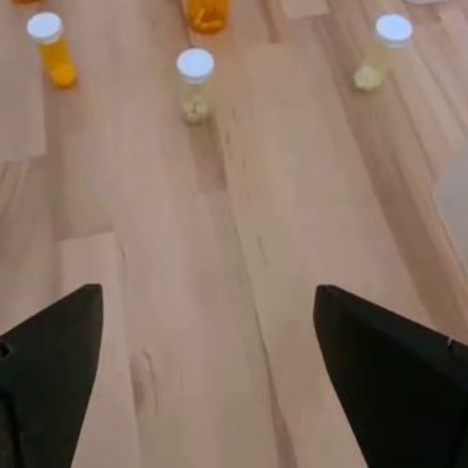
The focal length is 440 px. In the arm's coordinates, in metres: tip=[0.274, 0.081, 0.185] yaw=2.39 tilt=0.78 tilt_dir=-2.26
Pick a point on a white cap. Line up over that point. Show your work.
White cap: pixel (195, 61)
Where the gripper would land: (209, 378)
Gap right in the picture ≈ -0.004 m
Gap up in the picture ≈ 0.210 m
Picture right, in the arm's axes = (cos(yaw), sin(yaw)) = (cos(2.39), sin(2.39)) = (-0.731, 0.683)
Picture up, in the arm's axes = (-sin(yaw), cos(yaw)) = (-0.683, -0.731)
Move = gap right · picture right + gap up · picture up = -0.004 · (-0.731, 0.683) + 0.210 · (-0.683, -0.731) = (-0.141, -0.156) m
New position = tip + move = (0.274, 0.081) + (-0.141, -0.156) = (0.133, -0.075) m
Length of the move = √((-0.141)² + (-0.156)²) = 0.210 m
Lined up before the move (within 0.02 m)? 0.210 ≥ 0.02, so no
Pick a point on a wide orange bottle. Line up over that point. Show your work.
Wide orange bottle: pixel (210, 23)
Where the gripper would land: (209, 378)
Gap right in the picture ≈ 0.012 m
Gap up in the picture ≈ 0.308 m
Picture right, in the arm's axes = (cos(yaw), sin(yaw)) = (cos(2.39), sin(2.39)) = (-0.731, 0.683)
Picture up, in the arm's axes = (-sin(yaw), cos(yaw)) = (-0.683, -0.731)
Move = gap right · picture right + gap up · picture up = 0.012 · (-0.731, 0.683) + 0.308 · (-0.683, -0.731) = (-0.219, -0.217) m
New position = tip + move = (0.274, 0.081) + (-0.219, -0.217) = (0.055, -0.136) m
Length of the move = √((-0.219)² + (-0.217)²) = 0.308 m
Lined up before the move (within 0.02 m)? 0.308 ≥ 0.02, so no
